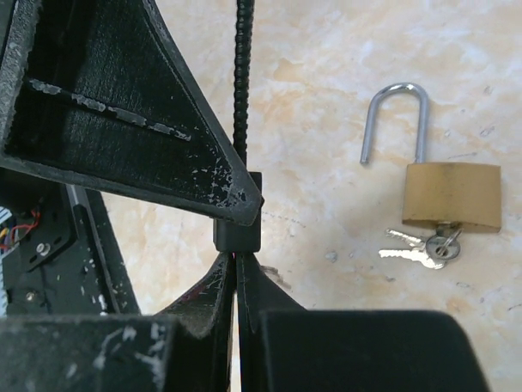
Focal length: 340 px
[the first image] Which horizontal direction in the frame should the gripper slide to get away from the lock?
left
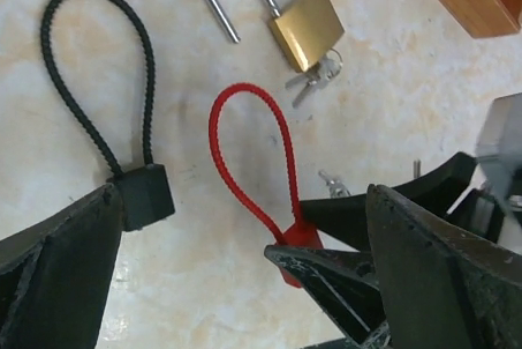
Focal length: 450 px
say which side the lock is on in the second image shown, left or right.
left
